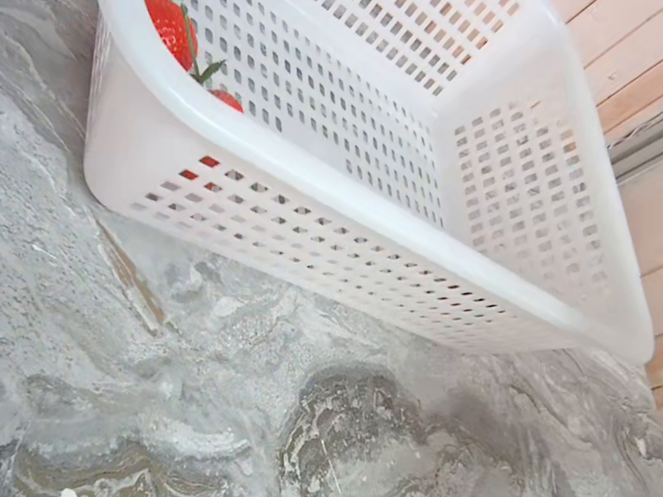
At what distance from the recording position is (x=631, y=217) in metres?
0.803

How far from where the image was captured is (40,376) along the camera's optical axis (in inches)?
8.59

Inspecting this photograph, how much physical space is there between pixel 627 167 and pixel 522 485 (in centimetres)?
51.9

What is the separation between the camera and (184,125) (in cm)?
19.8

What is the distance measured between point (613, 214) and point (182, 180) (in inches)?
11.47

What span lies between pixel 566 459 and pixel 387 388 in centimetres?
19.6

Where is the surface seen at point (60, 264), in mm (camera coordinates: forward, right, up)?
(244, -108, -7)

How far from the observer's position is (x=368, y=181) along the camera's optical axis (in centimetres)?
42.3

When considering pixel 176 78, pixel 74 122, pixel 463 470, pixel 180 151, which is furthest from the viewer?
pixel 463 470

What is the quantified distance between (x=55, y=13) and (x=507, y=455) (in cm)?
35.3

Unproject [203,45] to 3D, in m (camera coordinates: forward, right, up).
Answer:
(0.358, -0.071, 0.100)

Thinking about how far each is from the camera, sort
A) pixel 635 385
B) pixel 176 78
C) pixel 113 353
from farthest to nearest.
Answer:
pixel 635 385
pixel 113 353
pixel 176 78

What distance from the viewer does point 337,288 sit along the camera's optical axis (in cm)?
32.7

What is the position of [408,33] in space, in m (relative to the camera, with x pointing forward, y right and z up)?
(0.460, 0.050, 0.133)

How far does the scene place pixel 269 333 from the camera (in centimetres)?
30.7

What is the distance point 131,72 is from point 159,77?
12 mm

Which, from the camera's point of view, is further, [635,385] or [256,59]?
[635,385]

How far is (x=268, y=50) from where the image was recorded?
0.400m

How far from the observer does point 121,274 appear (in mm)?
261

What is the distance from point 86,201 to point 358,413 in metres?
0.167

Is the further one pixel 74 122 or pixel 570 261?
pixel 570 261

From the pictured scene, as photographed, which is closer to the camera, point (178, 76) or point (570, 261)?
point (178, 76)

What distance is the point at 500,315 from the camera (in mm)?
337
